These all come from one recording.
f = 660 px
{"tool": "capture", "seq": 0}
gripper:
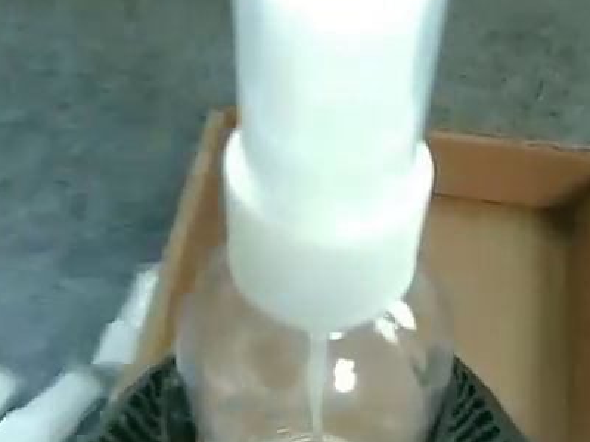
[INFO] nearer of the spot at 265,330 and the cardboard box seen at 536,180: The spot at 265,330
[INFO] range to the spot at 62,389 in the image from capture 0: 9.2 inches
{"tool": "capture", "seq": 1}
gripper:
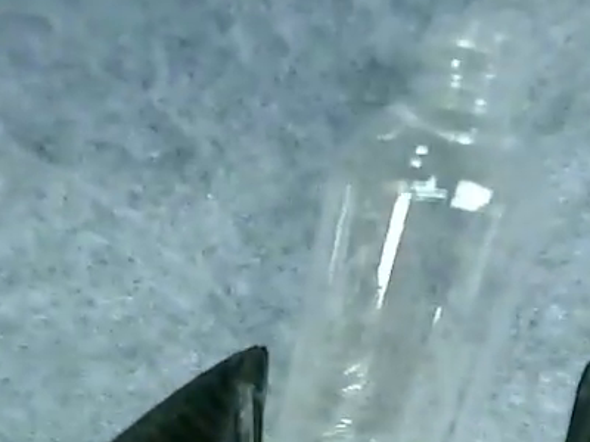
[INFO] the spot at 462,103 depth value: 5.4 inches
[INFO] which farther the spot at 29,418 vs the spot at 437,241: The spot at 29,418
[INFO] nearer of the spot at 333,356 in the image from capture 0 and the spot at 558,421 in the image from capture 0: The spot at 333,356 in the image from capture 0
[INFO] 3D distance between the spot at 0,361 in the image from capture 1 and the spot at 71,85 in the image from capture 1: 3.1 inches
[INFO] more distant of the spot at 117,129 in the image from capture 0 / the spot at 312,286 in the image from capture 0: The spot at 117,129 in the image from capture 0
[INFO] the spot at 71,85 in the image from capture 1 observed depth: 5.7 inches
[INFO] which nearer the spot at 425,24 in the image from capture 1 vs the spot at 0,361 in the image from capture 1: The spot at 425,24 in the image from capture 1
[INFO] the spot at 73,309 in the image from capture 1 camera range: 6.6 inches
